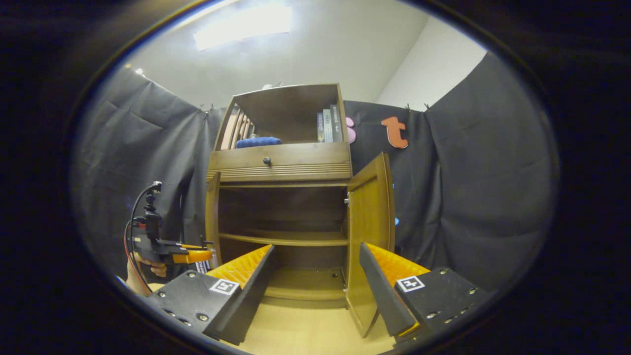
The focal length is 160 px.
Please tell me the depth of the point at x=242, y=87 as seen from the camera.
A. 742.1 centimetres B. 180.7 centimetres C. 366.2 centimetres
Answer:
B. 180.7 centimetres
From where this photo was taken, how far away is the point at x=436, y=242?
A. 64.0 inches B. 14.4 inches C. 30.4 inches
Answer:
C. 30.4 inches
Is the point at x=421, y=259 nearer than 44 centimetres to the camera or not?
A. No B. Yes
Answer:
A. No
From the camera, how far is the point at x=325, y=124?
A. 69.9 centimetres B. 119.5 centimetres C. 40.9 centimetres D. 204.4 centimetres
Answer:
A. 69.9 centimetres
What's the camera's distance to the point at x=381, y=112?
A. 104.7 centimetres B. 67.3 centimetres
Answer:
A. 104.7 centimetres
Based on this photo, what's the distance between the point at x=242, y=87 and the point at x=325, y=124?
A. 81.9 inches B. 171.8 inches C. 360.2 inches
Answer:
A. 81.9 inches
